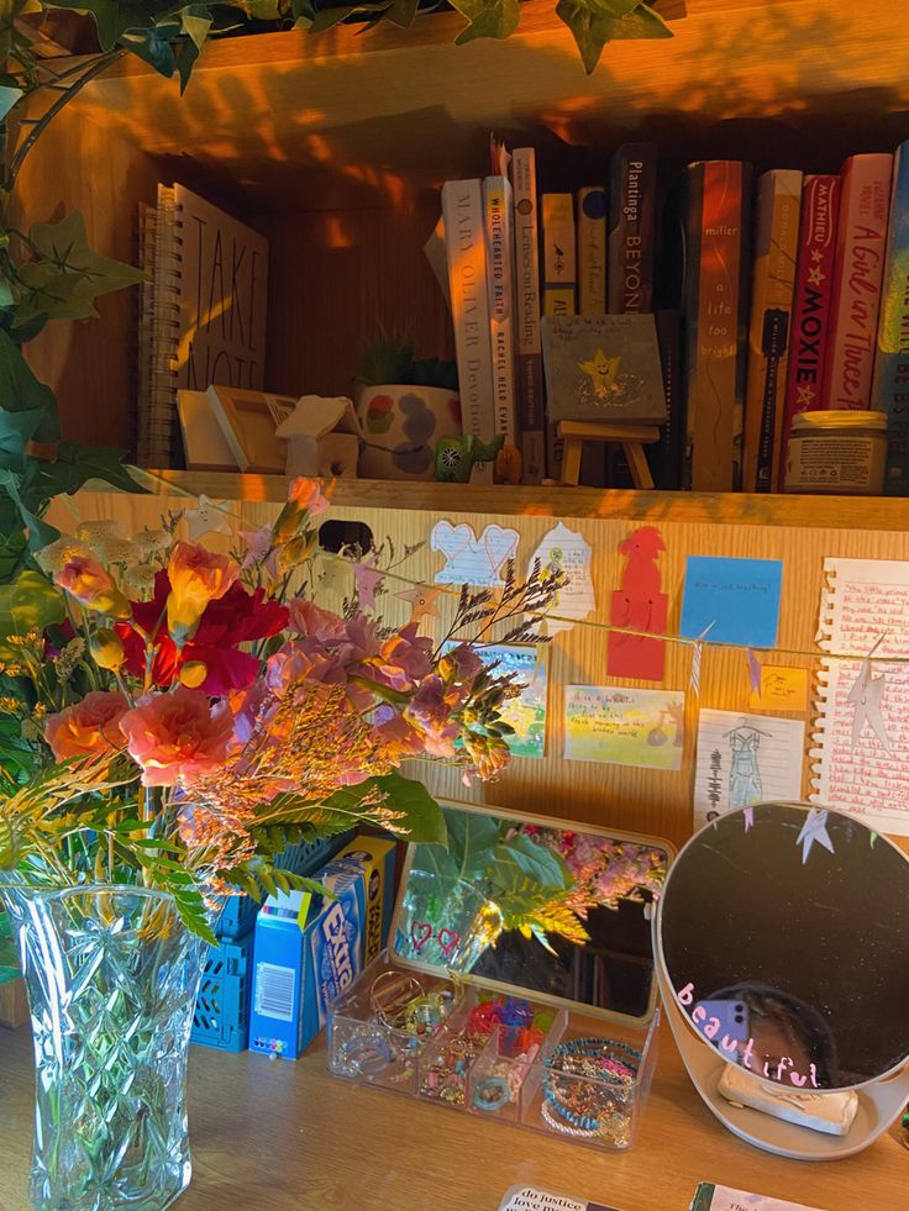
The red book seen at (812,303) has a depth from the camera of 0.882 m.
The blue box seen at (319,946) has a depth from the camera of 0.907 m.
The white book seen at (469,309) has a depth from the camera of 0.930 m.
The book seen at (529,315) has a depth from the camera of 0.933 m.
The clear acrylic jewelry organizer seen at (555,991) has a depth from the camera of 0.928 m.
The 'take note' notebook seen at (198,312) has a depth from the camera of 1.011 m.
